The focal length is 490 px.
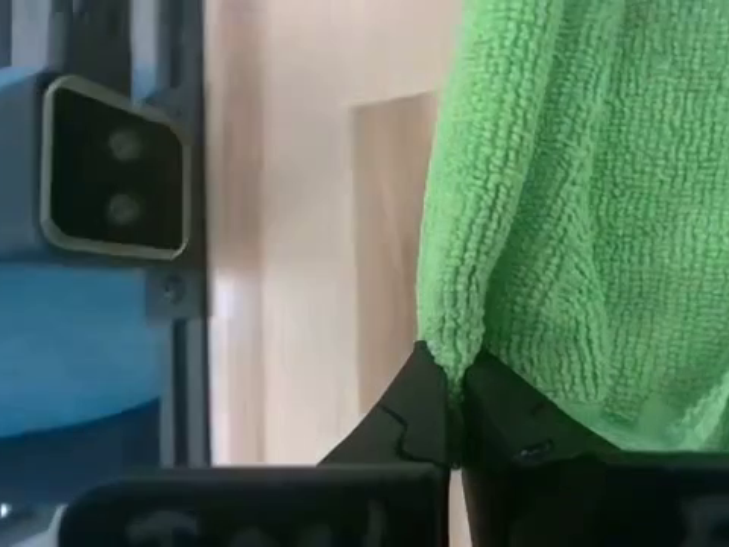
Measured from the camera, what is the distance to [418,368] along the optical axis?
0.293 ft

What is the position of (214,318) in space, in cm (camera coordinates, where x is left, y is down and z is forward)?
(4.9, 1.5, 16.5)

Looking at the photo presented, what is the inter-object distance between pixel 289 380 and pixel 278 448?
0.072 feet

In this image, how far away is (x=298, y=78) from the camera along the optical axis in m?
0.155

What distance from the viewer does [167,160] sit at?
0.415 feet

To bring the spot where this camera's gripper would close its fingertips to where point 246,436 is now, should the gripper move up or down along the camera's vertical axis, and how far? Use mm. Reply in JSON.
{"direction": "down", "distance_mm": 34}

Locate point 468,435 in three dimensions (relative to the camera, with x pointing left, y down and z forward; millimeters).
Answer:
(-17, 26, 79)

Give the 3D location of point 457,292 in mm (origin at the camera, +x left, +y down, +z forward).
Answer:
(-18, 4, 95)

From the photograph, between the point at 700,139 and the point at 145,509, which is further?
the point at 700,139

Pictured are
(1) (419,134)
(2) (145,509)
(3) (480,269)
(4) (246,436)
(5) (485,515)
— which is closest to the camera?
(2) (145,509)

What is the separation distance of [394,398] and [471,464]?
1.6 centimetres

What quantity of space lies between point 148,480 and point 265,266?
0.124m

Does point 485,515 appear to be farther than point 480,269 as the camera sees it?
No

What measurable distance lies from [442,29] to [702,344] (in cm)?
10.4

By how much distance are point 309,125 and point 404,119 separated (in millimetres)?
31

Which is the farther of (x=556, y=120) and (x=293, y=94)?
(x=293, y=94)

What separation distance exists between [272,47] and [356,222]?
0.064m

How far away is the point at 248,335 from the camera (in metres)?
0.161

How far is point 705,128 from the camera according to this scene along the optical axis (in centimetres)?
10.5

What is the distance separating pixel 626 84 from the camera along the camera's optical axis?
0.348ft

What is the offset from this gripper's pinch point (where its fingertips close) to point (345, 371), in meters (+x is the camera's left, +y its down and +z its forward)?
(0.022, 0.010, 0.038)

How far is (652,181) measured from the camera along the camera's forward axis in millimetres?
107

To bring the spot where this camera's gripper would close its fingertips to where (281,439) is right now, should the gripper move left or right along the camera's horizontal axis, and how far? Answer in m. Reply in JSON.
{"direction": "left", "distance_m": 0.042}

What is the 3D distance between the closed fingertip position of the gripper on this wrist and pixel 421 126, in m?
0.067

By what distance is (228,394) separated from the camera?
16.4cm

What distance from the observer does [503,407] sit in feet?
0.236

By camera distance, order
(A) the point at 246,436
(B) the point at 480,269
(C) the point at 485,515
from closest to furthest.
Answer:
(C) the point at 485,515, (B) the point at 480,269, (A) the point at 246,436
